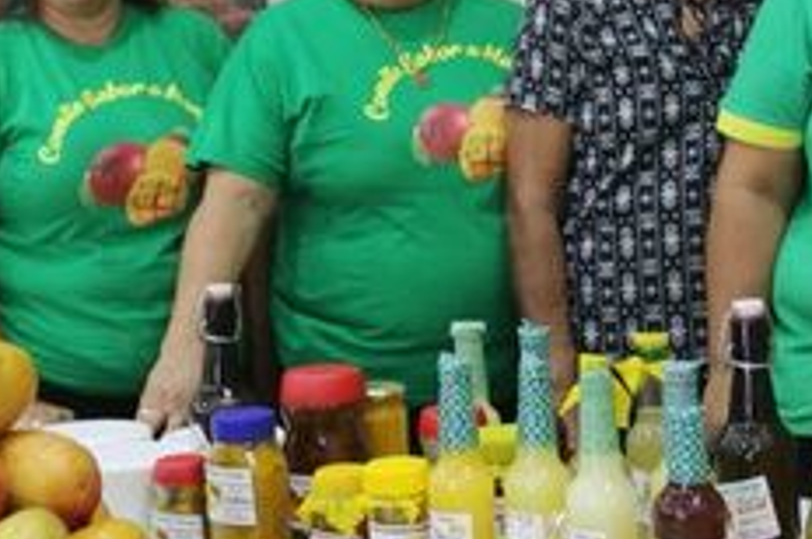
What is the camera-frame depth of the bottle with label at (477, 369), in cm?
144.9
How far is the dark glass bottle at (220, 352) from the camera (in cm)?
156.4
